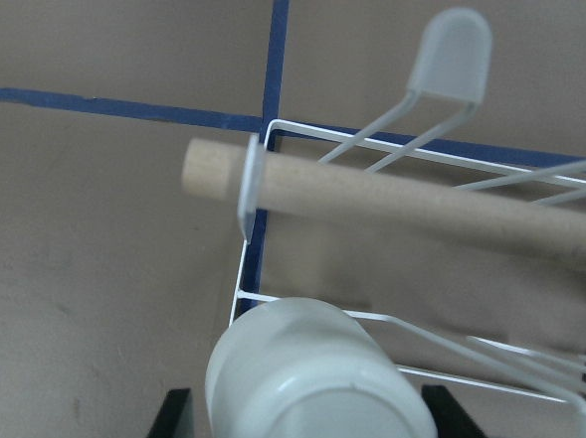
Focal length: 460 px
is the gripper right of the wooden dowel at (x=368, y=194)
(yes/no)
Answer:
No
